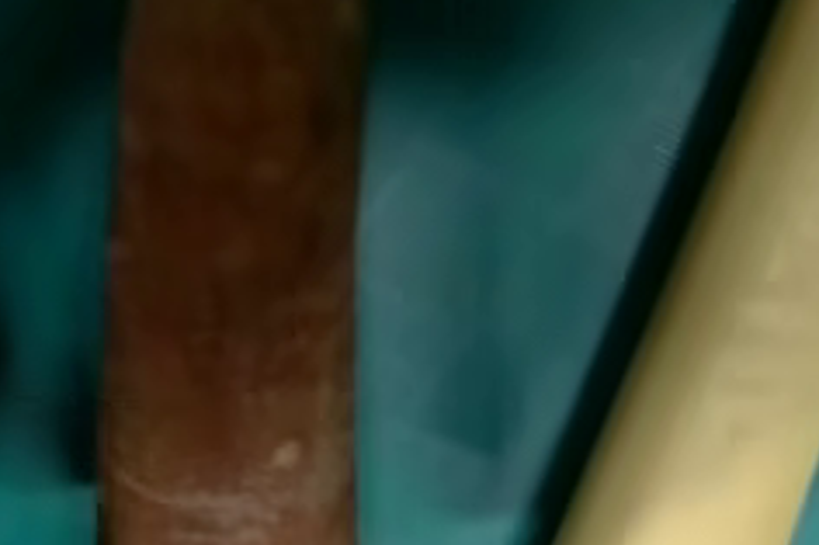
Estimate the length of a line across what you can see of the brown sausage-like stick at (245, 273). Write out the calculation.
Physical size ≈ 1.6 cm
Endpoints: (109, 271), (351, 275)
Size in the image = √((351 - 109)² + (275 - 271)²) = 242 px
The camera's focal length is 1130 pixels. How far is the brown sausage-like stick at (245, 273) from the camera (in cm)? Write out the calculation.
Depth = focal length · physical size / size in the image = 1130 · 1.6 / 242 = 7.5 cm
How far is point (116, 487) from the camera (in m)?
0.080
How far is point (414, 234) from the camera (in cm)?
8.7
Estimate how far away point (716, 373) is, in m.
0.088
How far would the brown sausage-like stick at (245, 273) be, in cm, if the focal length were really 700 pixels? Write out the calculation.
Depth = focal length · physical size / size in the image = 700 · 1.6 / 242 = 4.6 cm
